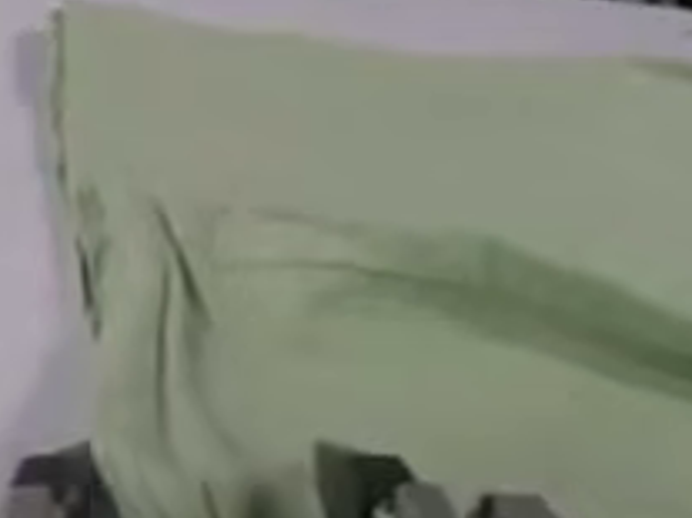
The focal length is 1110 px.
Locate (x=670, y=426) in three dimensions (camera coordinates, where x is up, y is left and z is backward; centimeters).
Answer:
(-4.2, -8.0, -30.1)

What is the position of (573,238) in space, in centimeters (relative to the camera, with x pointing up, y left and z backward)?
(0.7, -7.0, -36.8)

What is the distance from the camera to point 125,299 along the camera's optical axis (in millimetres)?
272

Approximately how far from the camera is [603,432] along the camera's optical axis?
291 mm

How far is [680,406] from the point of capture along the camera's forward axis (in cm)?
30.8

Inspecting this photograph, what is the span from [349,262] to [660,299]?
0.088m

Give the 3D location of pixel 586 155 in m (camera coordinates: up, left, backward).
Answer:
(0.038, -0.085, -0.423)

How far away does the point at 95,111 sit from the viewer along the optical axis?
0.353 m

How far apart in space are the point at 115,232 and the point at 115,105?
7.7 cm

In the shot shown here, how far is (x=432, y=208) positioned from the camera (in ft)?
1.185

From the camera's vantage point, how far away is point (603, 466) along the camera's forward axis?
0.281m

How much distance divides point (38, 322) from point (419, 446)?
9.9cm

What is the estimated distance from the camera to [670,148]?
0.446 meters

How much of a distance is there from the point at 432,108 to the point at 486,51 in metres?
0.072

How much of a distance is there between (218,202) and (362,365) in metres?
0.074

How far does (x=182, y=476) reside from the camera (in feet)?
0.822

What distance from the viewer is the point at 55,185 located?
31.9cm
